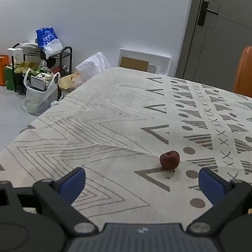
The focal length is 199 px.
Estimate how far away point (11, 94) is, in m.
1.736
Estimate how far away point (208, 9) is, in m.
1.411
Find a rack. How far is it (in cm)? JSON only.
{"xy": [70, 59], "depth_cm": 175.0}
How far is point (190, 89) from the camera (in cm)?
49.7
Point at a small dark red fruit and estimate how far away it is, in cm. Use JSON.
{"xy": [169, 160], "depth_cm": 23.5}
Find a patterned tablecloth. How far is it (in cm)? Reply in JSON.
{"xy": [118, 116], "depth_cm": 32.4}
